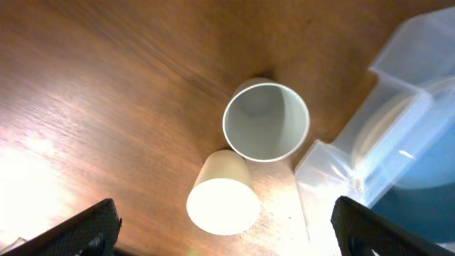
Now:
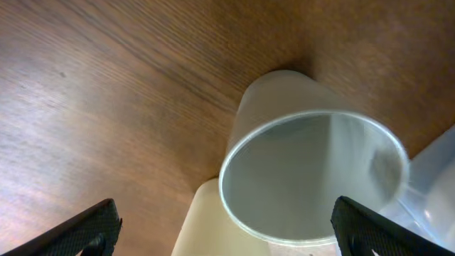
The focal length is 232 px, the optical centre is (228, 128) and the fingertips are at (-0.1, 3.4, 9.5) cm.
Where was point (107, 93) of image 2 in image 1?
[154, 93]
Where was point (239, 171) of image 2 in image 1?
[233, 134]
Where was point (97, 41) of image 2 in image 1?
[152, 63]
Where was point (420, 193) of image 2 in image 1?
[346, 154]
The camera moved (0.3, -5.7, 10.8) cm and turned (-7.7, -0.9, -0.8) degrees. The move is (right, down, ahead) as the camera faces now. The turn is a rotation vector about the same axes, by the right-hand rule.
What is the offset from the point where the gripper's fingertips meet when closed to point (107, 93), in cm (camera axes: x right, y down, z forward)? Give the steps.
Match in image 1: (154, 93)
Lens distortion: small
Without the rotation = (154, 93) rotated by (7.7, 0.9, 0.8) degrees = (157, 59)
Parallax in x = 157 - 107 = 50 px
Pixels from centre = 157 - 228 = -71 px
Depth = (focal length · move right - pixels from centre · move ahead) / parallax = (232 · 0.3 - (-71) · 10.8) / 50 = (69.6 - (-766.8)) / 50 = 836.4 / 50 = 16.7 cm
Right of the camera = (x - centre x) · depth / focal length = (107 - 228) · 16.7 / 232 = -8.7 cm
Down from the camera = (y - centre y) · depth / focal length = (93 - 128) · 16.7 / 232 = -2.5 cm
Offset = (right, down, depth) - fingertips = (-8.7, -2.5, 16.7) - (-0.1, 3.4, 9.5) = (-8.6, -5.9, 7.2) cm
Between the fingers? no
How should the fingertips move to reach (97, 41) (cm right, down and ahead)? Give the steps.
Match in image 1: (152, 63)
Lens distortion: small
Without the rotation = (152, 63) rotated by (7.7, 0.9, 0.8) degrees = (154, 27)
Parallax in x = 154 - 97 = 57 px
Pixels from centre = 154 - 228 = -74 px
Depth = (focal length · move right - pixels from centre · move ahead) / parallax = (232 · 0.3 - (-74) · 10.8) / 57 = (69.6 - (-799.2)) / 57 = 868.8 / 57 = 15.2 cm
Right of the camera ≈ -8.7 cm
Down from the camera ≈ -5.8 cm
Offset = (right, down, depth) - fingertips = (-8.7, -5.8, 15.2) - (-0.1, 3.4, 9.5) = (-8.6, -9.2, 5.7) cm
Between the fingers? no
